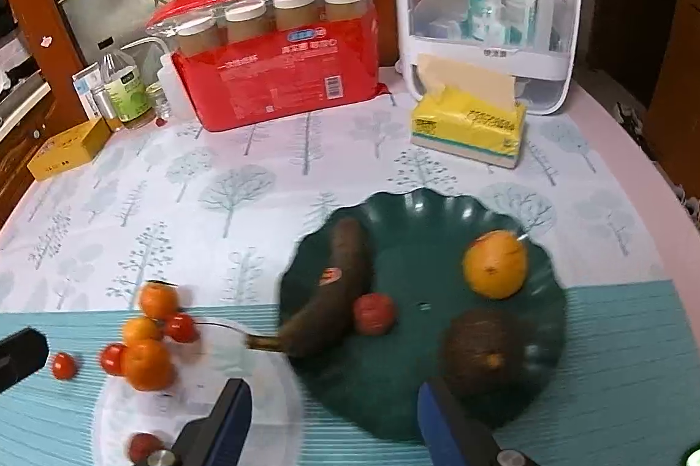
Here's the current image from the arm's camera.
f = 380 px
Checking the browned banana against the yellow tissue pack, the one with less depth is the browned banana.
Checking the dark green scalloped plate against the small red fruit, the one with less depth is the dark green scalloped plate.
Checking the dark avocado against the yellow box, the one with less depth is the dark avocado.
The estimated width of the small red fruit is 1.3 inches.
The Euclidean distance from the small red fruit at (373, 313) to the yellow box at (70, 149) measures 25.7 inches.
